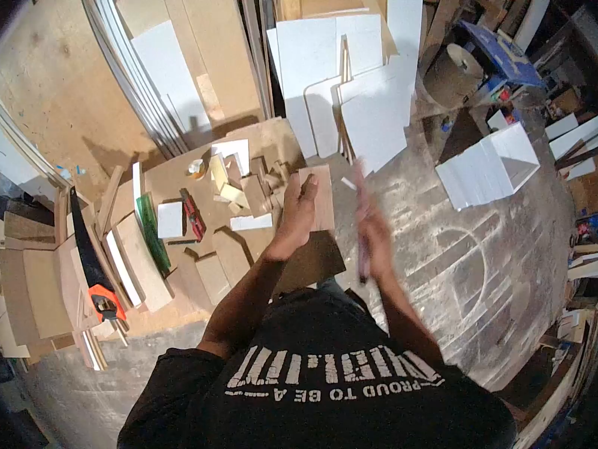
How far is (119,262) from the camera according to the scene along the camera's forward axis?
0.572 m

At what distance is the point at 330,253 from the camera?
66.4cm

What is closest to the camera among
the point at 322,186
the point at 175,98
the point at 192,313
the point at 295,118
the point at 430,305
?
the point at 322,186

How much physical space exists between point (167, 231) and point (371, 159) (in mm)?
1302

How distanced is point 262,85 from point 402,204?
1.215 metres

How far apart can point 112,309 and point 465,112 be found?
9.177 ft

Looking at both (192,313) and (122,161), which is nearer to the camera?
(192,313)

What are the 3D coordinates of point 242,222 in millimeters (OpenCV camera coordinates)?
(-166, -6, 662)

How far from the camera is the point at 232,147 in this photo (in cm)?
69.2

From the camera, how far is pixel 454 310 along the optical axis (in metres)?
1.430

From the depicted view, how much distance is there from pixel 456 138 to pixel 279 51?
174.1 centimetres

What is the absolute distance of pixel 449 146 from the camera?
1.656 metres

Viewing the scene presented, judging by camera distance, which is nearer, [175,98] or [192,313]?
[192,313]

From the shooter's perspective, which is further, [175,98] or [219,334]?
[175,98]

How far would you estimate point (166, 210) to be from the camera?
2.097 ft

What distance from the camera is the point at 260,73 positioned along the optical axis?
3.547 ft

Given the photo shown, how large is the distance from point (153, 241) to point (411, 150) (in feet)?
5.791

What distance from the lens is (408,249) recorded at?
1469mm

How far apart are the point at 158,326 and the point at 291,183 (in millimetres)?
623

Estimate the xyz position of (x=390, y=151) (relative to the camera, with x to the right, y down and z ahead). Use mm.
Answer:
(641, -507, 1469)

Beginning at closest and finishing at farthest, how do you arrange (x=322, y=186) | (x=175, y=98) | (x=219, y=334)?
(x=219, y=334)
(x=322, y=186)
(x=175, y=98)

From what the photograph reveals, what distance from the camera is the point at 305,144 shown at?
143.5cm

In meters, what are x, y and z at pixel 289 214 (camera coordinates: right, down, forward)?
(-0.016, -0.017, 0.397)
